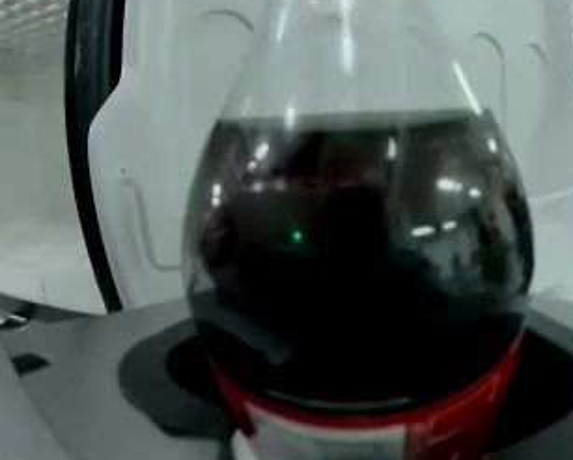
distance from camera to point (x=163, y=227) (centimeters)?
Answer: around 14.3 centimeters
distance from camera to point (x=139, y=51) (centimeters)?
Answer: around 12.0 centimeters
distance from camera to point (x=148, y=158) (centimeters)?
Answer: around 13.7 centimeters
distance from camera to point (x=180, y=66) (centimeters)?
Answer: around 13.2 centimeters
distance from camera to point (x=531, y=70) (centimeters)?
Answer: around 14.4 centimeters
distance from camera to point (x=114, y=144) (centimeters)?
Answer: around 12.3 centimeters
